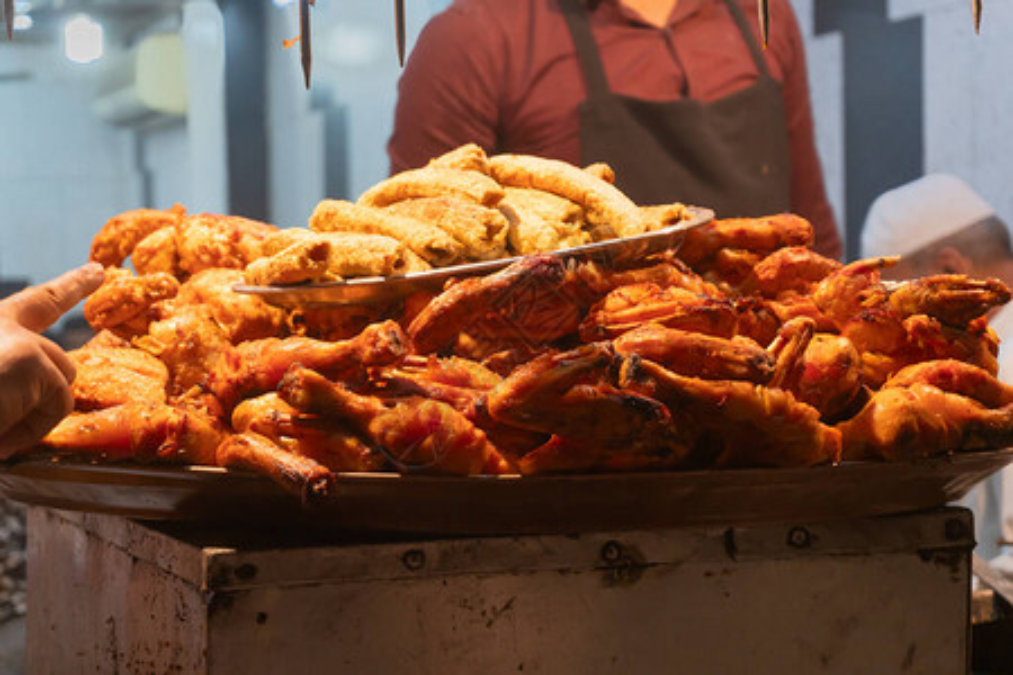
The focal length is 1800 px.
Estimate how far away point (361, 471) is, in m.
1.395
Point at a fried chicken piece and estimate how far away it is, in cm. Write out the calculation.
Pixel: (399, 426)
Endpoints: (282, 383), (505, 466)
Span in the image = √((505 − 282)² + (466 − 383)²) = 238 px
True span ≈ 18.3 cm
Depth = focal length × true span ÷ span in the image = 1800 × 18.3 ÷ 238 = 138.4 cm
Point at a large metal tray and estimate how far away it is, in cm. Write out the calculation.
Pixel: (471, 271)
Endpoints: (232, 289), (710, 217)
Span in the image = √((710 − 232)² + (289 − 217)²) = 483 px
True span ≈ 42.1 cm
Depth = focal length × true span ÷ span in the image = 1800 × 42.1 ÷ 483 = 156.9 cm
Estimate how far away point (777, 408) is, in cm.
140.7
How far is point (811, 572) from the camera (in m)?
1.480
